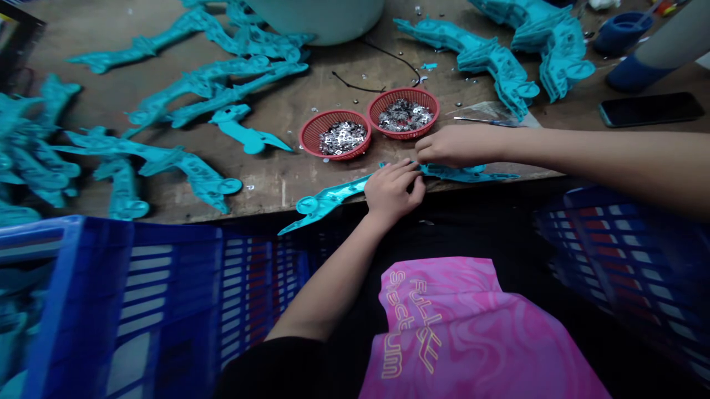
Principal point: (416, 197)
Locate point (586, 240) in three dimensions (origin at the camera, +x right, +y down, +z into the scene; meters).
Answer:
(0.321, 0.107, 0.338)

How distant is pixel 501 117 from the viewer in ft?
1.197

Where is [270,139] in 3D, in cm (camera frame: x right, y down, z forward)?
(-30.2, -15.8, 37.0)

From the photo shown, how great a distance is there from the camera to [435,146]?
23.6 centimetres

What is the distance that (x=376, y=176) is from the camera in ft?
0.999

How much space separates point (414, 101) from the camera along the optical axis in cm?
37.0

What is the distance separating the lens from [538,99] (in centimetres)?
36.6

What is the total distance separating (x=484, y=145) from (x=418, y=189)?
0.417 feet

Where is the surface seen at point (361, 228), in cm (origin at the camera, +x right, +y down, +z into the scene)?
(-9.2, 6.8, 30.0)

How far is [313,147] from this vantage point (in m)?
0.369

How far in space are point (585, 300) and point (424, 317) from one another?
39.3 centimetres

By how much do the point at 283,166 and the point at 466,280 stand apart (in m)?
0.443

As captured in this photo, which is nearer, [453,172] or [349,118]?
[453,172]

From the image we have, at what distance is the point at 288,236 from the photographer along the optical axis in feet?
1.913

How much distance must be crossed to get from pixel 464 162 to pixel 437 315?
24.9 centimetres

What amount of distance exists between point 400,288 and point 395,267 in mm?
45

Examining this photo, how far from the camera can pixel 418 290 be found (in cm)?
22.6

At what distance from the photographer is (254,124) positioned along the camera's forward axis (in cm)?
41.5

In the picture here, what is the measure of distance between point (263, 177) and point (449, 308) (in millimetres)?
457

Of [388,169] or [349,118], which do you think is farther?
[349,118]
